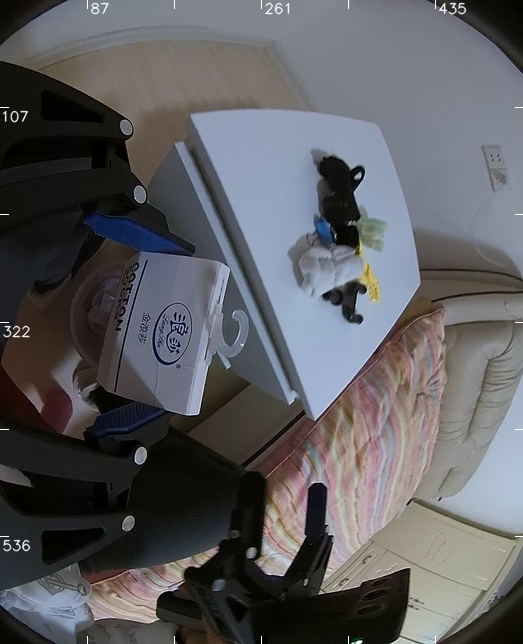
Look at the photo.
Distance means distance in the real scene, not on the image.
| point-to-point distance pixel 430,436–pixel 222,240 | 105.2 cm |
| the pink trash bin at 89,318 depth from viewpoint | 49.0 cm |
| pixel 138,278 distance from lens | 9.9 cm |
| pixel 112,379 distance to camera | 9.3 cm |
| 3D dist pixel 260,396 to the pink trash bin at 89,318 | 47.6 cm |
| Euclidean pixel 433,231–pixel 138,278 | 106.0 cm |
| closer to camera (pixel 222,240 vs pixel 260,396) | Pixel 222,240 |
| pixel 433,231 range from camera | 73.1 cm |
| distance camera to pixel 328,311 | 26.4 cm |
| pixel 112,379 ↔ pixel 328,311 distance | 22.7 cm |
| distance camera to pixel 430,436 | 73.0 cm |
